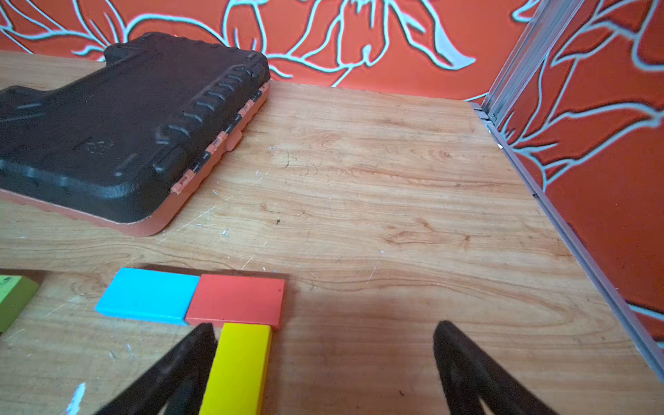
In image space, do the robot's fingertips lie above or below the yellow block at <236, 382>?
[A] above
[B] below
A
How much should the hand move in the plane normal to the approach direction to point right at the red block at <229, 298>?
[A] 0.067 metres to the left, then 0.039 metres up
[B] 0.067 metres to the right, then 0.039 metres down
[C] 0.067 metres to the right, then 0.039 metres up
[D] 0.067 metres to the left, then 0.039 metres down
D
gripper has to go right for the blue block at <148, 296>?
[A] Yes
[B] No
B
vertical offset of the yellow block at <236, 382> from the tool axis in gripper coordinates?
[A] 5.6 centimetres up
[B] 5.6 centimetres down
B
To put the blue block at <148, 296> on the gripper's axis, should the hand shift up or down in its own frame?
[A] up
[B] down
B
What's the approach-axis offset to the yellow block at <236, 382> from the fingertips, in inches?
0.5 inches
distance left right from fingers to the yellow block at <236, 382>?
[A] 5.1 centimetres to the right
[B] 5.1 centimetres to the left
B
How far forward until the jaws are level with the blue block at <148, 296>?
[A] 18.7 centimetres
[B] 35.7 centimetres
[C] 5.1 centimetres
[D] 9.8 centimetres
C
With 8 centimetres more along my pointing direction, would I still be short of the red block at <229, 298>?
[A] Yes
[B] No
B
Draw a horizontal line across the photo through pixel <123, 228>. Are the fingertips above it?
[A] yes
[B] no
B
